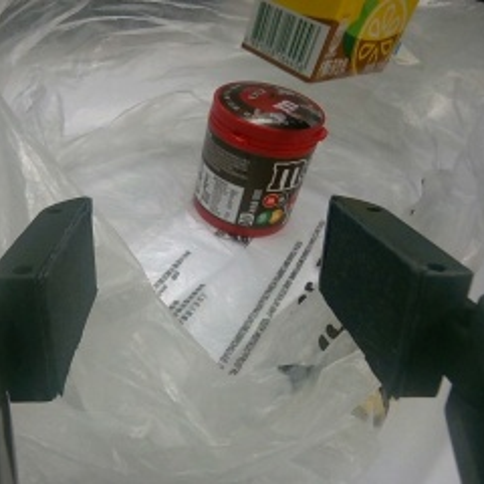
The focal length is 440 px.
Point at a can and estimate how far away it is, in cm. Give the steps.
Pixel: (259, 164)
Endpoints: (219, 228), (282, 86)
Span in the image = √((282 - 219)² + (228 - 86)²) = 155 px
True span ≈ 9.1 cm
Depth = focal length × true span / span in the image = 440 × 9.1 / 155 = 25.8 cm
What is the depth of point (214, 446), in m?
0.130
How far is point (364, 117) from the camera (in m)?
0.312
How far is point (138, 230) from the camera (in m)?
0.261
